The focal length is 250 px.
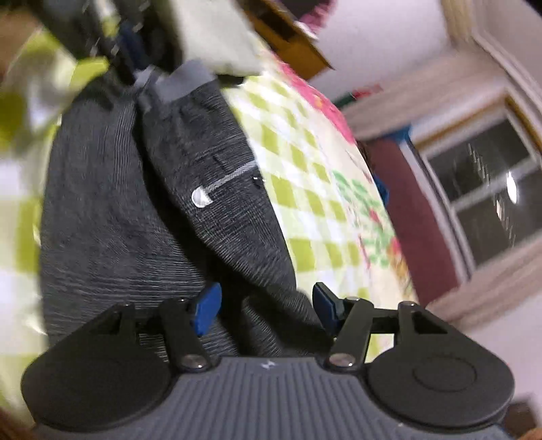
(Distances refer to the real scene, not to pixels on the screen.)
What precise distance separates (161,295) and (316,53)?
5.553ft

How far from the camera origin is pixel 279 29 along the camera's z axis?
121.0 centimetres

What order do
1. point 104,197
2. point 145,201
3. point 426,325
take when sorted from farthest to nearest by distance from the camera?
point 145,201 → point 104,197 → point 426,325

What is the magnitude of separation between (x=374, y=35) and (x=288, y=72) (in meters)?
1.520

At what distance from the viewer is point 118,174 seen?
18.2 cm

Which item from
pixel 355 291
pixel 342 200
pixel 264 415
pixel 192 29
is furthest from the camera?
pixel 342 200

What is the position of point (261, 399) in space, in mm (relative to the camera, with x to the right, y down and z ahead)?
(-1, 36, 44)

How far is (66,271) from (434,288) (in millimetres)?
2151

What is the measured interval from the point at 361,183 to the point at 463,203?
1.679 meters

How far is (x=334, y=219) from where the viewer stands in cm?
54.8

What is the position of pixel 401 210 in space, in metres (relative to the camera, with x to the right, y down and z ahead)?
(1.123, -0.133, 1.899)

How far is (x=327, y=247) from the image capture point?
46.2 cm

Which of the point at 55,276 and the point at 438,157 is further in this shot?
the point at 438,157

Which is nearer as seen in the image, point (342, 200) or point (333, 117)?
point (342, 200)

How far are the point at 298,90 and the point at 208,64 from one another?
0.681 metres

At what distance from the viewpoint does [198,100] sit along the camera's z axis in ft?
0.773

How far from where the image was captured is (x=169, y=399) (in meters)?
0.041

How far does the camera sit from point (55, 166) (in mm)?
137

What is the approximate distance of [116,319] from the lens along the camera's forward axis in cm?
7.5

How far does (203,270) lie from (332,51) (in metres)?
2.293

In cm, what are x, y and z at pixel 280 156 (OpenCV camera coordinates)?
(2.6, -13.4, 46.9)

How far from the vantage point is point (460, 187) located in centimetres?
185.3

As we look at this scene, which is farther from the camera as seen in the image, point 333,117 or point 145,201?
point 333,117
